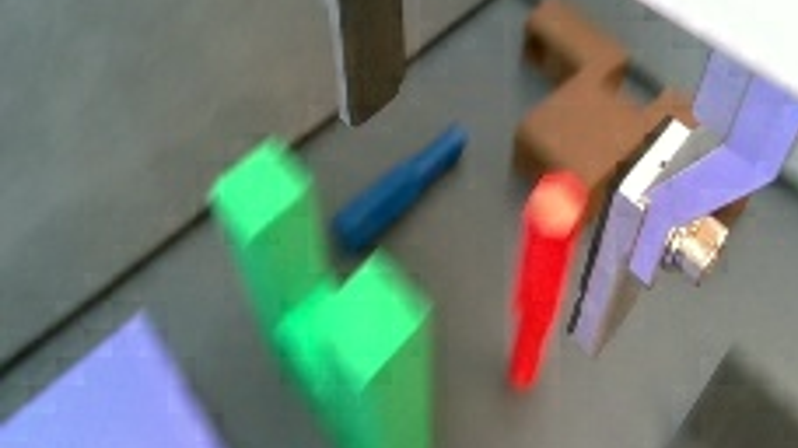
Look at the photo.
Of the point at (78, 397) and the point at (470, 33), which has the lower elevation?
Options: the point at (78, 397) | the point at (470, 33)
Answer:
the point at (470, 33)
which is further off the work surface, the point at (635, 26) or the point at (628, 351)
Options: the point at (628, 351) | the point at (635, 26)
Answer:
the point at (635, 26)
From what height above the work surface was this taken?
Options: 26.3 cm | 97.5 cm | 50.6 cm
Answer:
26.3 cm
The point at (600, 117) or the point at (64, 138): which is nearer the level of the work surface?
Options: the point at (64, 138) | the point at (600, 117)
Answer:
the point at (600, 117)
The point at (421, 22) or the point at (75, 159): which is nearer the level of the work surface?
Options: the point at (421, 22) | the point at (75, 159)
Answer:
the point at (421, 22)
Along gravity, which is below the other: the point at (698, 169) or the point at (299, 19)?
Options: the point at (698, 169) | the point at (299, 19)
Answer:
the point at (299, 19)
